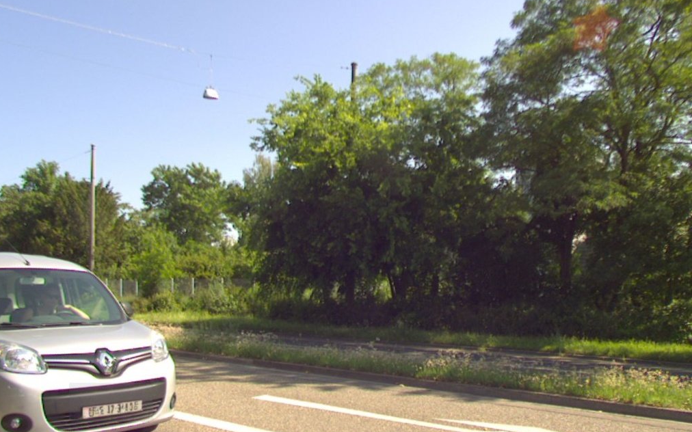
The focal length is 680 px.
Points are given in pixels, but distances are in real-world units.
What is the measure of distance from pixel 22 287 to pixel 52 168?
5507 cm

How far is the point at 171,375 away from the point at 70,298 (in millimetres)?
2420

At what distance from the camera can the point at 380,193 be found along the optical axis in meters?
21.0

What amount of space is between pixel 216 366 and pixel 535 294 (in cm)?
1513

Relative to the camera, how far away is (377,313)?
25041 millimetres

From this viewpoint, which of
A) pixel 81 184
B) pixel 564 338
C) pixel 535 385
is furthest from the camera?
pixel 81 184

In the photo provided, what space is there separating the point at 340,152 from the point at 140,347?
16367mm

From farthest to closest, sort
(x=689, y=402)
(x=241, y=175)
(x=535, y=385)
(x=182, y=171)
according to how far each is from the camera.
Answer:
(x=241, y=175)
(x=182, y=171)
(x=535, y=385)
(x=689, y=402)

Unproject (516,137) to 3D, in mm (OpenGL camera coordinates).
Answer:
(4996, 2229, -20412)

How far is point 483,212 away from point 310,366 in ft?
41.3

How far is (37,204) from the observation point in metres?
53.3

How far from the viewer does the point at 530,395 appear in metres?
8.35

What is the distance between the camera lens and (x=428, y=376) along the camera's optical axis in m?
9.57

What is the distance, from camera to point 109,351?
18.1ft

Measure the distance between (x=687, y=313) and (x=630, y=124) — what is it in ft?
18.2

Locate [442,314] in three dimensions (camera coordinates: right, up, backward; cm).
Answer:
(328, -331, -2329)

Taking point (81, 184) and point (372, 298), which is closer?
point (372, 298)

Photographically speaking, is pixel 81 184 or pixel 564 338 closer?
pixel 564 338

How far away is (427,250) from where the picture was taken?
70.9 ft

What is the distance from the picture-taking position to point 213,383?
9862mm

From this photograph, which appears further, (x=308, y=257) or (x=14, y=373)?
(x=308, y=257)

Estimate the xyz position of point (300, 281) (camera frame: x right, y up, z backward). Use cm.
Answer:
(-164, -227, -2422)

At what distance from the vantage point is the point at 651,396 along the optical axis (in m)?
7.71
